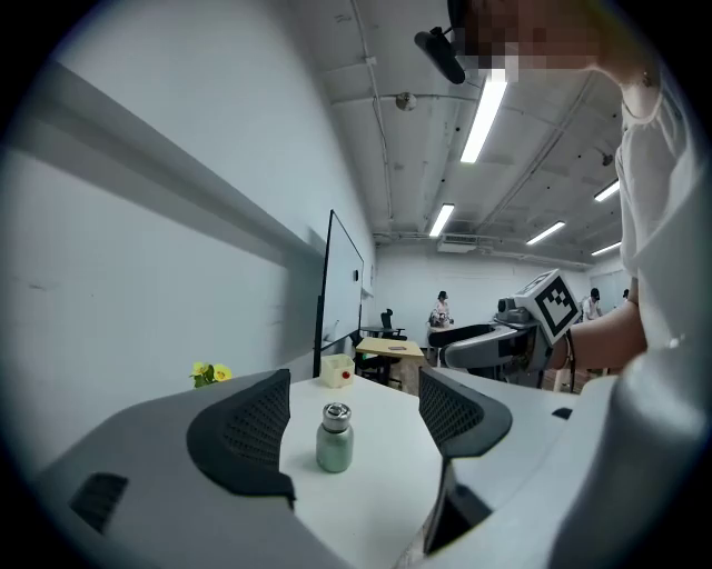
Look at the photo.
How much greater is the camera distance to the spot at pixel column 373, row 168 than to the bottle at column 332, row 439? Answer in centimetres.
209.0
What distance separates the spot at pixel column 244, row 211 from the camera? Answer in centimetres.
64.5
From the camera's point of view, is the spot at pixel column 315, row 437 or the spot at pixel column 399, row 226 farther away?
spot at pixel column 399, row 226
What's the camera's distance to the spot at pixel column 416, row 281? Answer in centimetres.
486.2
